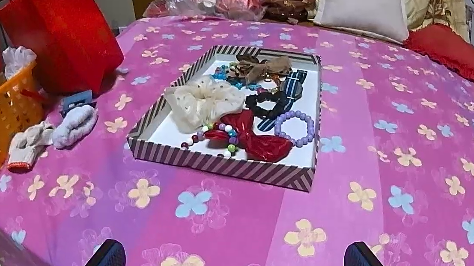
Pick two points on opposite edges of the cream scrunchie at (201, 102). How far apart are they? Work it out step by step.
Real size ≈ 10.5 cm
Edge pixels: (170, 114), (238, 89)
Size in pixels = √((238 − 170)² + (114 − 89)²) = 72 px
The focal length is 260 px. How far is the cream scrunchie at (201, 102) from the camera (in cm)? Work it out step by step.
Depth = focal length × real size / size in pixels = 260 × 10.5 / 72 = 37.9 cm
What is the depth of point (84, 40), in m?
0.372
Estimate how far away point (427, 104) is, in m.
0.426
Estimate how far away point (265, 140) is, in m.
0.324
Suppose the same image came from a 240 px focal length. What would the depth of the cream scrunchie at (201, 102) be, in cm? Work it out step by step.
Depth = focal length × real size / size in pixels = 240 × 10.5 / 72 = 35.0 cm
